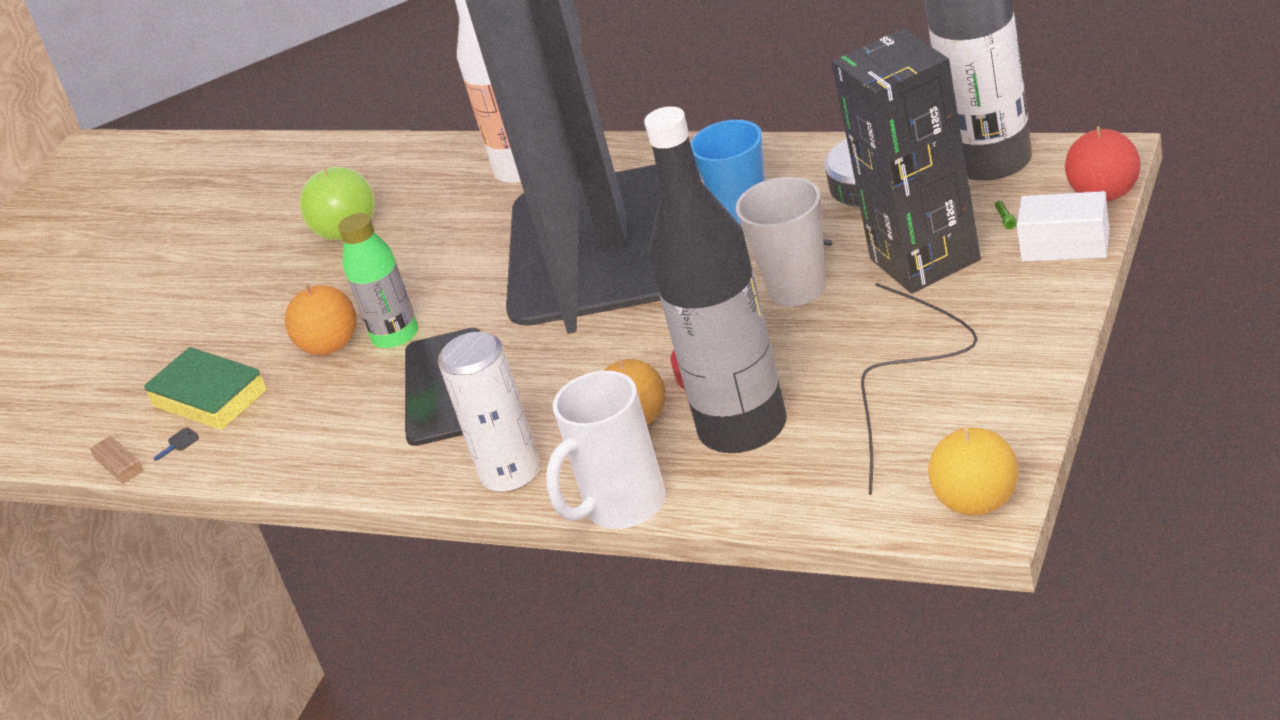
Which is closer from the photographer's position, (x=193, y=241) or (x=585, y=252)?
(x=585, y=252)

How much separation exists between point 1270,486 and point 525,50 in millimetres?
1518

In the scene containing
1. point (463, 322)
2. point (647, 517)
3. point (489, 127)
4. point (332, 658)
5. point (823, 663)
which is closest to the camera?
point (647, 517)

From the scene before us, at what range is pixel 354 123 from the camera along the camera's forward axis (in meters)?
4.262

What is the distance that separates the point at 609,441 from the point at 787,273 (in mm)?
292

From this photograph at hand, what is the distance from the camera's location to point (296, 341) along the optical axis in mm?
1982

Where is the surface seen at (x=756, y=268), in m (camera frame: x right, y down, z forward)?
(0.106, -0.083, 1.961)

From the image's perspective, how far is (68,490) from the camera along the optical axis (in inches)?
76.46

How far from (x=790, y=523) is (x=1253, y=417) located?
1530 mm

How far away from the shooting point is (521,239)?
2.068 metres

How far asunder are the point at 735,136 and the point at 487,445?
0.441 meters

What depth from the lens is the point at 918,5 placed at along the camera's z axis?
162.64 inches

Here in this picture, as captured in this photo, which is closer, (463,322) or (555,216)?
(555,216)

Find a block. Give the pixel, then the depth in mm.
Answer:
(1063, 226), 1845 mm

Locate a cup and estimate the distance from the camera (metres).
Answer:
(786, 238), 1.848 metres

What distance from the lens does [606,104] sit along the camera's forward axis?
161.43 inches

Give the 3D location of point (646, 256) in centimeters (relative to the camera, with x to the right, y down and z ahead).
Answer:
(0.6, -9.6, 199.8)

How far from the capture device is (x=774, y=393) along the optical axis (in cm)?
175.2

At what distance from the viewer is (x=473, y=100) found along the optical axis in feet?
6.978
